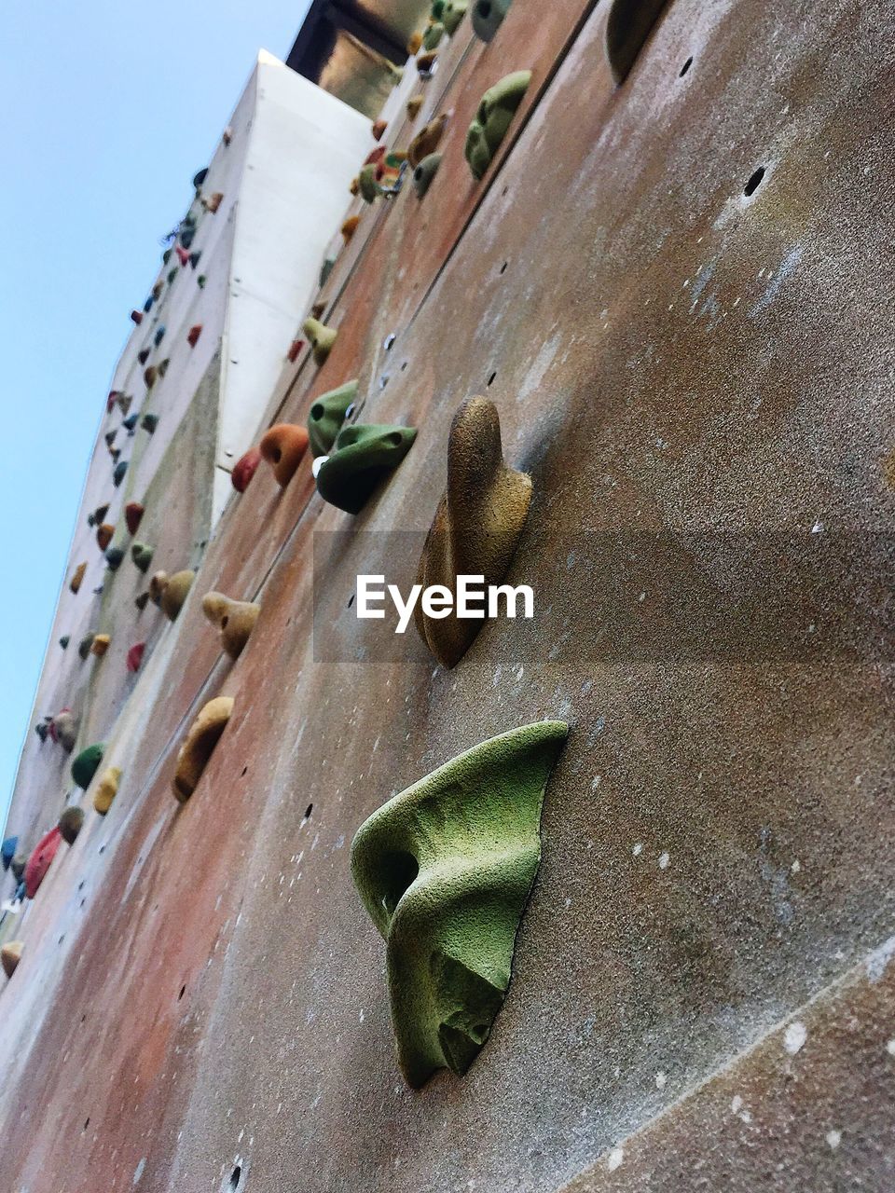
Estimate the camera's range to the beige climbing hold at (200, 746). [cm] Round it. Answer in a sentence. By my estimate, the beige climbing hold at (200, 746) is 183 cm from the camera.
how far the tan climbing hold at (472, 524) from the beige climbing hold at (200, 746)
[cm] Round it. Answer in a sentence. The tan climbing hold at (472, 524) and the beige climbing hold at (200, 746) sit about 82 cm from each other.
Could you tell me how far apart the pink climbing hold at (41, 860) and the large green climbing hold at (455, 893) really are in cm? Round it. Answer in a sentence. The pink climbing hold at (41, 860) and the large green climbing hold at (455, 893) are 236 cm apart.
